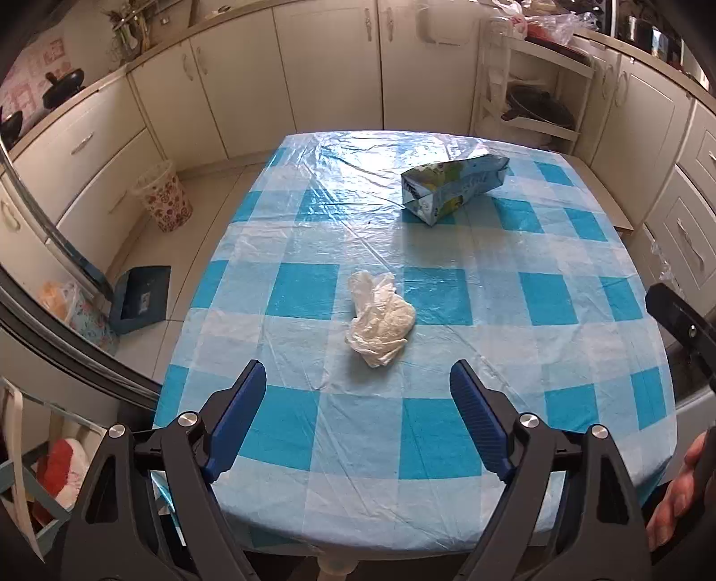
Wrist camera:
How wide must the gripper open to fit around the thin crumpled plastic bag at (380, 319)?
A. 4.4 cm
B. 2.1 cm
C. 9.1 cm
A
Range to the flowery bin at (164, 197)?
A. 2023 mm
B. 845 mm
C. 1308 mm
B
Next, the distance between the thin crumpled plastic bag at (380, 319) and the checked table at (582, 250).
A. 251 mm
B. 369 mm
A
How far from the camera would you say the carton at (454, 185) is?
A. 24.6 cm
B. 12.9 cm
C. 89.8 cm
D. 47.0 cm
A
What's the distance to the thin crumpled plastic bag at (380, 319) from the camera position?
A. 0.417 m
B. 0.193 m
B
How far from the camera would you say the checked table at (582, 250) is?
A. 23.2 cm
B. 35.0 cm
A
